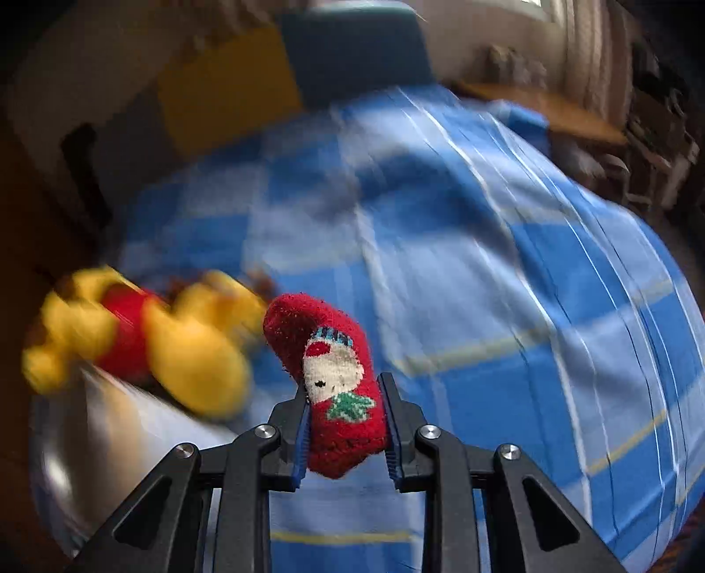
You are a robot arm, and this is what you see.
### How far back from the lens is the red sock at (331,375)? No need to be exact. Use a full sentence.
From the viewpoint of this photo, the red sock at (331,375) is 10 centimetres away.

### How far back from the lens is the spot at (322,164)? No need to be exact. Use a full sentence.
From the viewpoint of this photo, the spot at (322,164) is 43 centimetres away.

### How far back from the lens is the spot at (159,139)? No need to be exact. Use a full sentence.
From the viewpoint of this photo, the spot at (159,139) is 54 centimetres away.

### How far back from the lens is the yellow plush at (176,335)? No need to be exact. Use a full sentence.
From the viewpoint of this photo, the yellow plush at (176,335) is 19 centimetres away.

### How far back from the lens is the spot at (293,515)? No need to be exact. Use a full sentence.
From the viewpoint of this photo, the spot at (293,515) is 19 centimetres away.

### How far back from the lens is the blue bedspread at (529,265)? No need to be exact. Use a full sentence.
From the viewpoint of this photo, the blue bedspread at (529,265) is 26 centimetres away.

